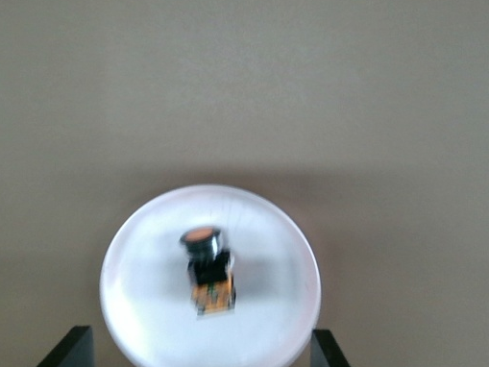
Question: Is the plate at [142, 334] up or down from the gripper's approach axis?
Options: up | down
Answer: down

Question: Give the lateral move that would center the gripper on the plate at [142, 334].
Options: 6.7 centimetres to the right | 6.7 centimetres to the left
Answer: 6.7 centimetres to the left

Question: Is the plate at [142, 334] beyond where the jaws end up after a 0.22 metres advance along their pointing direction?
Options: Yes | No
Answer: No

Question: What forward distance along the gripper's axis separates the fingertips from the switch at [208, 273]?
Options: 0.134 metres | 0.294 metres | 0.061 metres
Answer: 0.134 metres

